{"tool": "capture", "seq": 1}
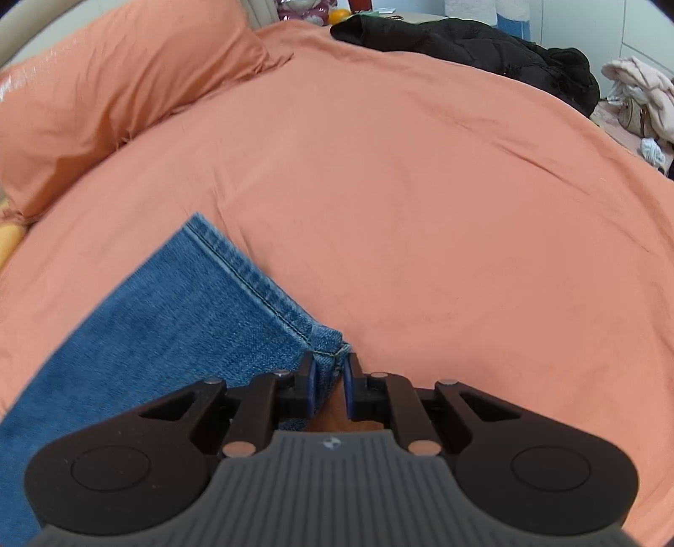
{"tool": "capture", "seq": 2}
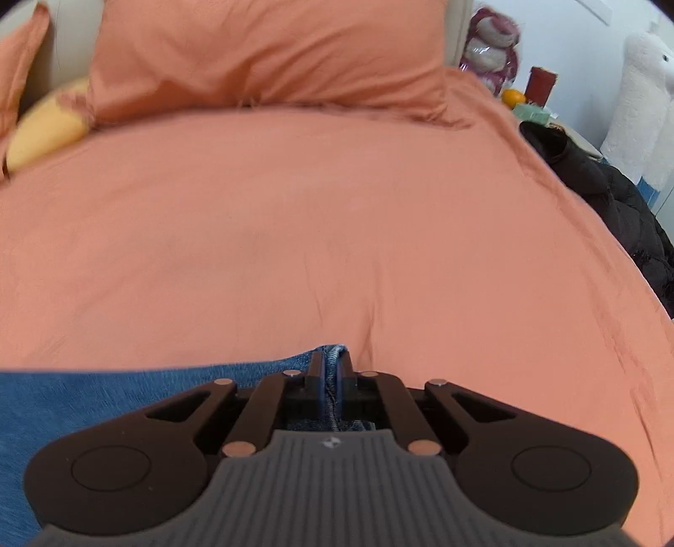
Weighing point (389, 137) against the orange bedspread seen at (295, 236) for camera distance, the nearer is the orange bedspread seen at (295, 236).
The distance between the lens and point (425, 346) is 188 mm.
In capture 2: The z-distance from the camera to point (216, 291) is 197 mm.
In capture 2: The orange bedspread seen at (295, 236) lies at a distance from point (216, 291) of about 73 mm.
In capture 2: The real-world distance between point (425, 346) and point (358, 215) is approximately 122 mm.
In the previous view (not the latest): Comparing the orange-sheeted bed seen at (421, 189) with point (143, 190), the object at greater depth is point (143, 190).
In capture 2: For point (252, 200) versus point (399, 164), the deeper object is point (399, 164).
